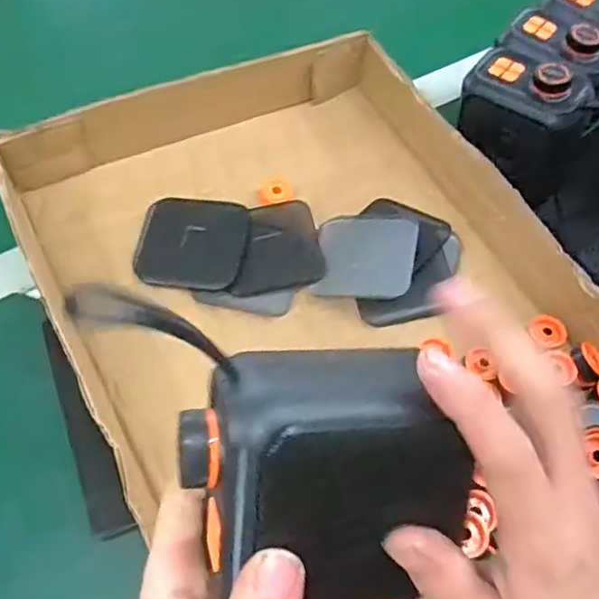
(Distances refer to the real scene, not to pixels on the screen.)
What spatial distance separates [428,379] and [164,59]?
0.876 m

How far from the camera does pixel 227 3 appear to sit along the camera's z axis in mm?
916

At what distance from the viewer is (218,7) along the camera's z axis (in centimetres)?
91.9

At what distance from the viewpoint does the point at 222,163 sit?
525mm

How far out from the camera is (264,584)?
0.191 metres

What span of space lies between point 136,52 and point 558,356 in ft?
2.520

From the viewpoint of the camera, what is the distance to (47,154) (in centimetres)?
47.5

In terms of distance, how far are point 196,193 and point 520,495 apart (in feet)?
1.256

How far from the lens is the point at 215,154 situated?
528 millimetres

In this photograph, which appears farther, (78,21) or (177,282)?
(78,21)

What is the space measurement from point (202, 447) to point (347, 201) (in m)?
0.341

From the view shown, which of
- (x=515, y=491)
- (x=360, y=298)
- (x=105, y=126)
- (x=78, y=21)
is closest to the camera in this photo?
(x=515, y=491)

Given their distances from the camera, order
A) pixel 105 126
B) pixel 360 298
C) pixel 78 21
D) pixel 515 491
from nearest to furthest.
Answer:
pixel 515 491
pixel 360 298
pixel 105 126
pixel 78 21

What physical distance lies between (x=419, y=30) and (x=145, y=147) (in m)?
0.503

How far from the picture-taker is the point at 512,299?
17.98 inches

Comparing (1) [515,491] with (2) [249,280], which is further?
(2) [249,280]

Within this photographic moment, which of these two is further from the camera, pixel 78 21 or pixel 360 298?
pixel 78 21

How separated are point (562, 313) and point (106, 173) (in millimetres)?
359

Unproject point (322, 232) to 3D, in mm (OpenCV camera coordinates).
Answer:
(17, -50, 482)

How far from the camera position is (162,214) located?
0.470 m

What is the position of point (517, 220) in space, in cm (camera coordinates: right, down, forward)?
(15.8, -5.6, 45.7)

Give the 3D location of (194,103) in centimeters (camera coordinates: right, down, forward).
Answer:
(-8.2, -15.4, 51.4)

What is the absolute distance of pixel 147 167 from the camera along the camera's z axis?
0.518 meters
